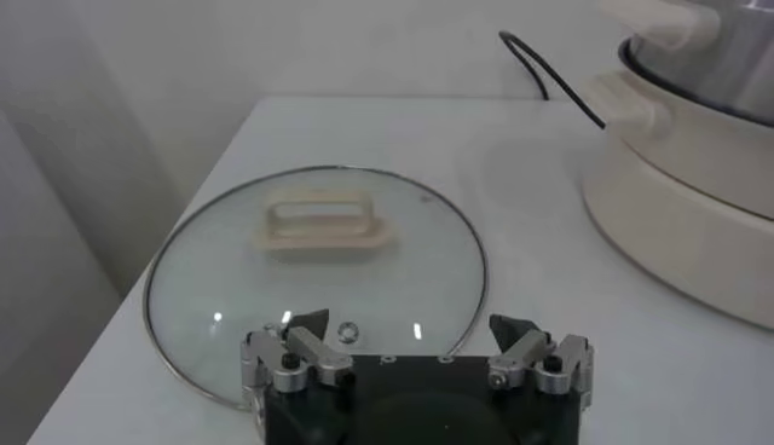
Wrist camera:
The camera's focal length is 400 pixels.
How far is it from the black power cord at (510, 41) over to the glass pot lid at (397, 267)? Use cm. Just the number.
40.9
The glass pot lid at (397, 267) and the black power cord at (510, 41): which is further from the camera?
black power cord
